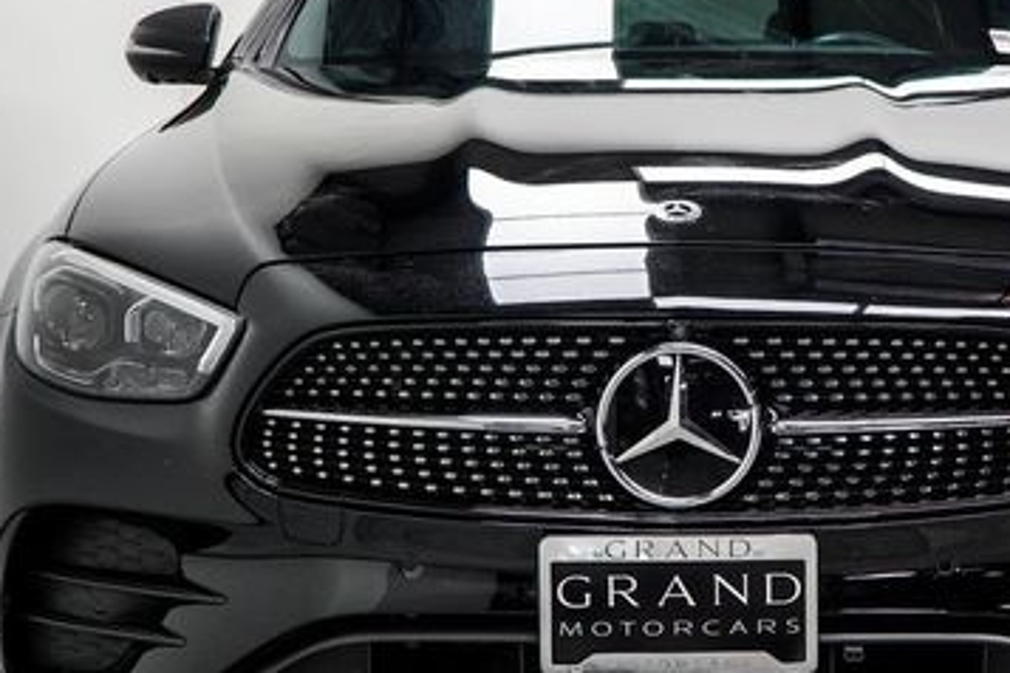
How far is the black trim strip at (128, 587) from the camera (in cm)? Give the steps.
Opposite edges: (40, 579), (220, 600)
Actual size: about 22.2 cm
Size in pixels = sqrt((220 - 40)^2 + (600 - 579)^2) = 181 px
Focal length: about 1960 px
Distance from the camera = focal length * actual size / size in pixels = 1960 * 22.2 / 181 = 240.4 cm
